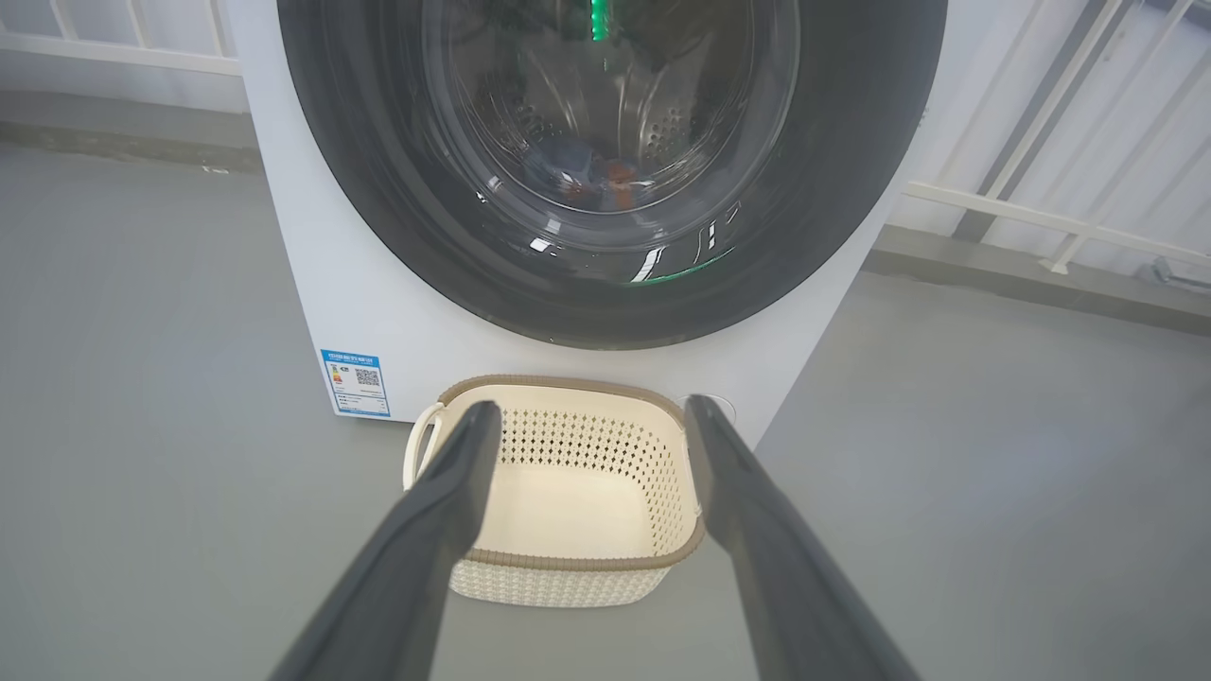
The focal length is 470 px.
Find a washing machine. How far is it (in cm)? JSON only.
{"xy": [587, 178], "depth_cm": 41.6}
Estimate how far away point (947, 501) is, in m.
0.64
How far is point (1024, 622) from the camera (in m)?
0.51
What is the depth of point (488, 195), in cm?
41.5
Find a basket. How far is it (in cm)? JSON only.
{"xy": [590, 528], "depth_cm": 53.5}
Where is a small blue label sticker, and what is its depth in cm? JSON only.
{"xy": [355, 372], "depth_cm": 52.7}
